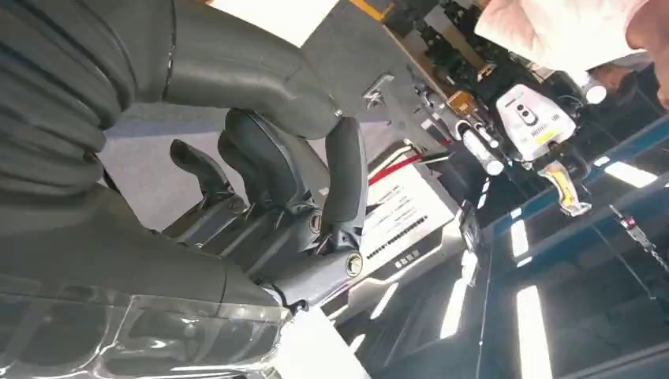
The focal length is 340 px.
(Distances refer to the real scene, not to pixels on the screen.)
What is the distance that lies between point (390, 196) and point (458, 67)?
17.053 feet

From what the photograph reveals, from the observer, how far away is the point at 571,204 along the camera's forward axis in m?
1.657

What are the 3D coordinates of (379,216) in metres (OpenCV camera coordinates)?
(0.930, 0.504, 7.106)

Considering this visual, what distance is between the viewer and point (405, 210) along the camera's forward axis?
691.5 cm

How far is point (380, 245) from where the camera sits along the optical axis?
7.214 meters

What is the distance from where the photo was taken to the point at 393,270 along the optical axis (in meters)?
7.196

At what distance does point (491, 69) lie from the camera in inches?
71.43

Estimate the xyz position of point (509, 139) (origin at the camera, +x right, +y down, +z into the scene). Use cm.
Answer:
(91.2, -27.8, 178.0)

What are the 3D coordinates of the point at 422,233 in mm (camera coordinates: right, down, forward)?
(1755, 820, 6861)

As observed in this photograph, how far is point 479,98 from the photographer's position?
5.958ft

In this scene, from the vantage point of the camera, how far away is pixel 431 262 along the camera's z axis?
271.19 inches

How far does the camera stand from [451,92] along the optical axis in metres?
2.183

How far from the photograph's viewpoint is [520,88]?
1.683 metres
